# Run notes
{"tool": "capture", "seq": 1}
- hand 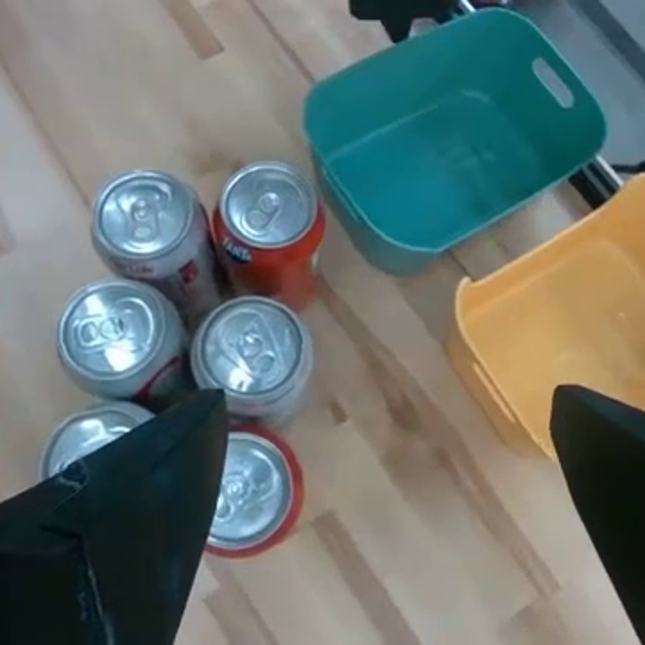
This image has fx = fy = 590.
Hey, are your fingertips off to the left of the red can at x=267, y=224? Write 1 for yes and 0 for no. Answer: 0
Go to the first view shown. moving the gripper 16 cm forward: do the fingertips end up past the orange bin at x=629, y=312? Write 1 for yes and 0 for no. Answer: 0
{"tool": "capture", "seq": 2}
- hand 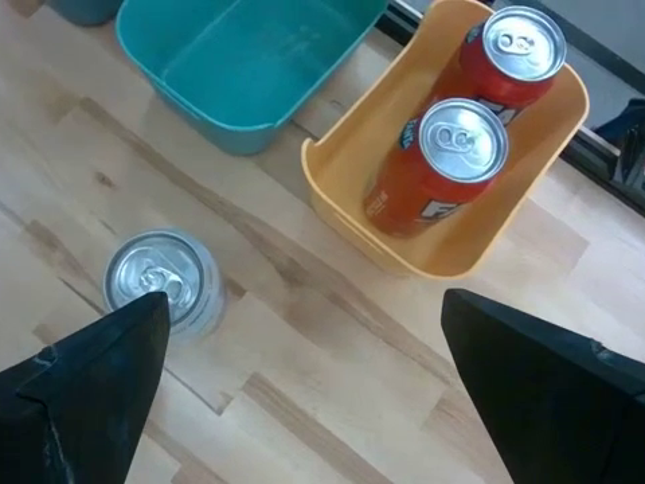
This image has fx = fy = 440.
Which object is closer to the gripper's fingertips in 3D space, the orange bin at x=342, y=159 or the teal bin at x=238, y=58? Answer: orange bin
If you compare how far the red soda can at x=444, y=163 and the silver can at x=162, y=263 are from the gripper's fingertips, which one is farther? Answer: red soda can
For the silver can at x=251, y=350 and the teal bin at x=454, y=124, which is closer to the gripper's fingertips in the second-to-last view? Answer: silver can
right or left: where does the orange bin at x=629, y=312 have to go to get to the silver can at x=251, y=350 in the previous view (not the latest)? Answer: left
